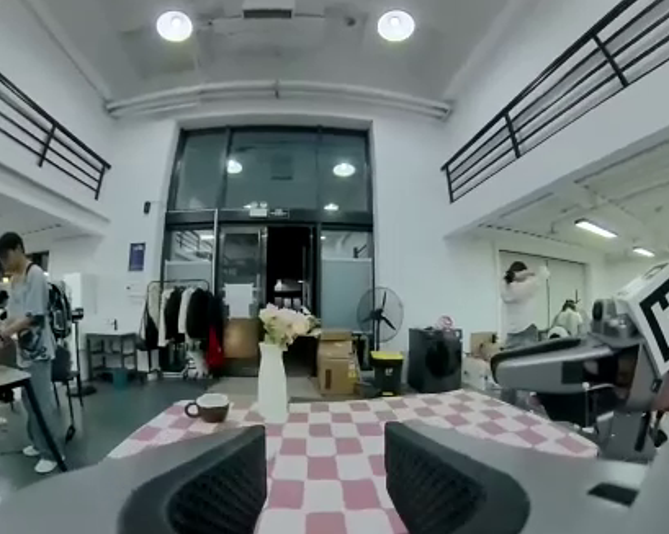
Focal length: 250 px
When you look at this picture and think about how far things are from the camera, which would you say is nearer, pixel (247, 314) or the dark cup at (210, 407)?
dark cup at (210, 407)
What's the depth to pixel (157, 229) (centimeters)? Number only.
324.3
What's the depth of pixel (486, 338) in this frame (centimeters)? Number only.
373.1
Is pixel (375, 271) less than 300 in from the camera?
Yes.
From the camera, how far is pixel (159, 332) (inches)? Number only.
111.5
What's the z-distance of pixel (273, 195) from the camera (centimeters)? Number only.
395.3
